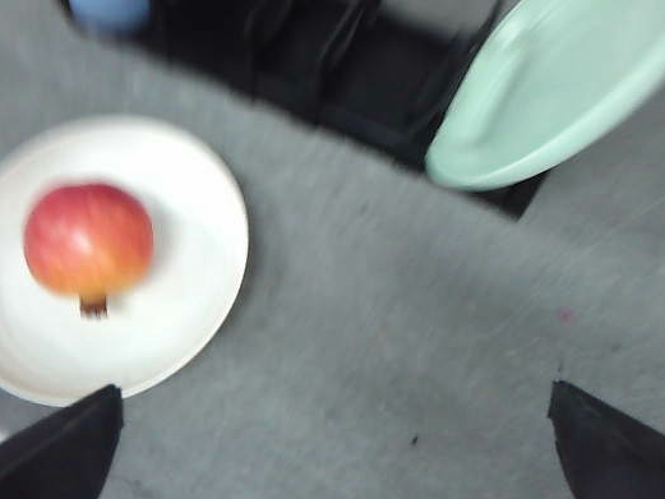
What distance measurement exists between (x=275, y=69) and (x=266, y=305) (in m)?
0.19

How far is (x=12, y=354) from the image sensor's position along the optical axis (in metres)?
0.38

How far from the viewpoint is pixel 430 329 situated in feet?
1.29

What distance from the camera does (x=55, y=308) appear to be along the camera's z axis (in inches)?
15.69

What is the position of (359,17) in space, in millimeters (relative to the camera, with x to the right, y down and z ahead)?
(21, -180, 455)

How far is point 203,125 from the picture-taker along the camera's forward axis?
18.13 inches

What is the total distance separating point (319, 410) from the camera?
37.5cm

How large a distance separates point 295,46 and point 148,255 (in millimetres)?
214

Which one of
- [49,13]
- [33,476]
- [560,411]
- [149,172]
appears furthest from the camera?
[49,13]

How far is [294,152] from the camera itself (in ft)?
1.48

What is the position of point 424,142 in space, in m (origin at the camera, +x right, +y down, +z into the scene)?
(0.067, -0.078, 0.422)

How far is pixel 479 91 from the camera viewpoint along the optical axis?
0.43 meters

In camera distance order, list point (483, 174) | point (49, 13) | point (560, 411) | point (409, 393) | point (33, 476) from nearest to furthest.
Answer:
point (33, 476), point (560, 411), point (483, 174), point (409, 393), point (49, 13)

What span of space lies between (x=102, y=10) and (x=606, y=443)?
408 mm

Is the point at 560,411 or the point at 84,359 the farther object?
the point at 84,359

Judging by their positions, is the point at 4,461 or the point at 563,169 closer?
the point at 4,461

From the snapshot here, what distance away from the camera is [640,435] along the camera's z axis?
0.10 metres

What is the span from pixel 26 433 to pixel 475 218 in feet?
1.21

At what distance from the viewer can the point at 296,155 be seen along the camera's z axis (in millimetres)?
449

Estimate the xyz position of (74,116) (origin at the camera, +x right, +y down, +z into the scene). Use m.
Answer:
(-0.205, -0.105, 0.466)

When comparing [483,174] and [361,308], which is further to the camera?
[361,308]

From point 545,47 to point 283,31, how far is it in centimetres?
20.4

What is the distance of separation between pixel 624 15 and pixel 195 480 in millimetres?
384
